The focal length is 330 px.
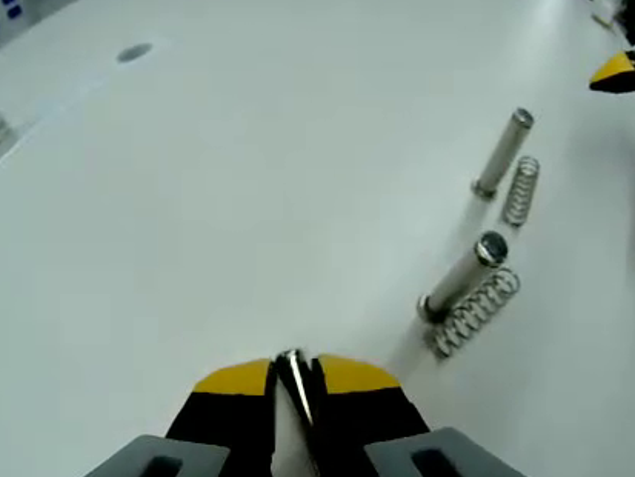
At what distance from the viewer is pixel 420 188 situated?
0.175 meters

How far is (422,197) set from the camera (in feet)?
0.563

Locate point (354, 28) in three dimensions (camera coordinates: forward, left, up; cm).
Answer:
(27.6, -4.2, 20.7)

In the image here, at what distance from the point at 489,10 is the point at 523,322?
1.530ft

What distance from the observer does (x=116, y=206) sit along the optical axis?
0.164 meters

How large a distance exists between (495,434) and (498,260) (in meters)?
0.087

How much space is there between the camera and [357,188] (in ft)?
0.569

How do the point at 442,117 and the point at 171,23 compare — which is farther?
the point at 171,23

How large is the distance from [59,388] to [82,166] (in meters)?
0.149

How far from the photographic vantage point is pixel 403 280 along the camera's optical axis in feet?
0.485

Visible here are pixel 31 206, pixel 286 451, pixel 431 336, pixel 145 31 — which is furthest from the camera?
pixel 145 31

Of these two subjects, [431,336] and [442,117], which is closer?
[431,336]

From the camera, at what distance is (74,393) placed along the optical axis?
0.365 ft

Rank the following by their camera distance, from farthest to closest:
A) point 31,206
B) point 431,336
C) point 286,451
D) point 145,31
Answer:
point 145,31 → point 31,206 → point 431,336 → point 286,451

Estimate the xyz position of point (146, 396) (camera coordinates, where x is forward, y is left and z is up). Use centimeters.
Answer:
(11.7, 7.2, -7.1)

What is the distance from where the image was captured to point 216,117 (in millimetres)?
202

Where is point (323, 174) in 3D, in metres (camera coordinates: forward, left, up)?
(0.178, -0.004, 0.035)

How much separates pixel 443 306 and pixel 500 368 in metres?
0.047

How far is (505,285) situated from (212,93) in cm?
22.8

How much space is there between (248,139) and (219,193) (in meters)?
0.044

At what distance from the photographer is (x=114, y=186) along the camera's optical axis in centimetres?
17.2

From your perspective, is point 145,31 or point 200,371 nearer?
point 200,371

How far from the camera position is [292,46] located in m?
0.252
